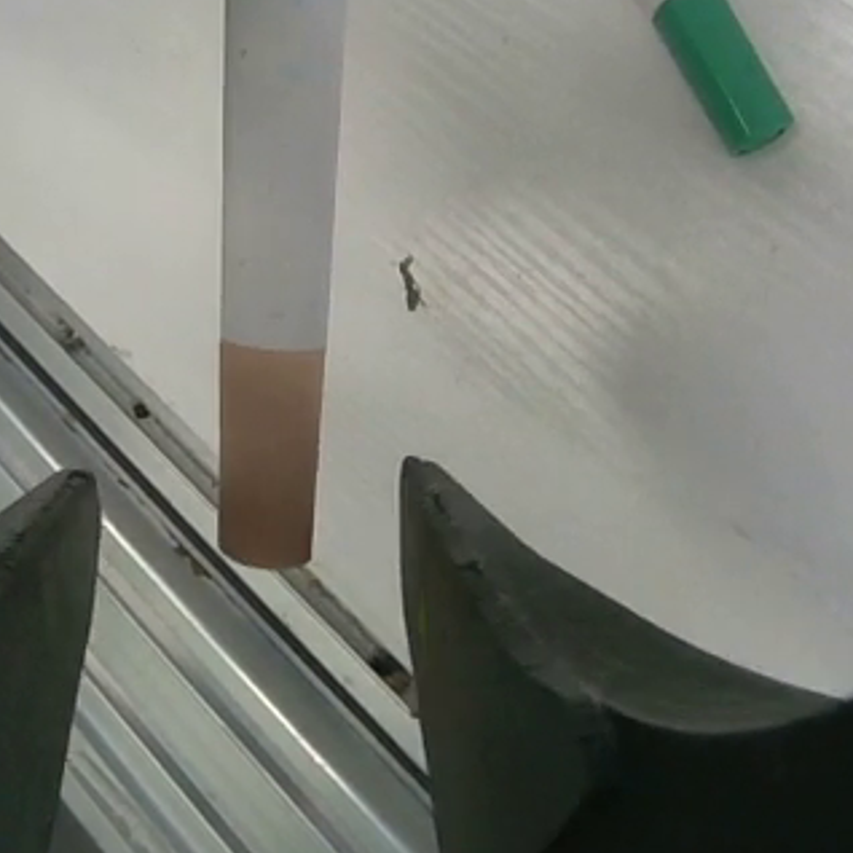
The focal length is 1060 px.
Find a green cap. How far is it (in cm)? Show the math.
Location: (704, 36)
Opposite edges: (693, 86), (756, 50)
Size in the image = √((756 − 693)² + (86 − 50)²) = 73 px
Actual size ≈ 1.2 cm
Depth = focal length × actual size ÷ size in the image = 1060 × 1.2 ÷ 73 = 17.4 cm
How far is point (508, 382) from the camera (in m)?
0.22
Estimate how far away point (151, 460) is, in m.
0.29
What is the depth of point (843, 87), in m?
0.18
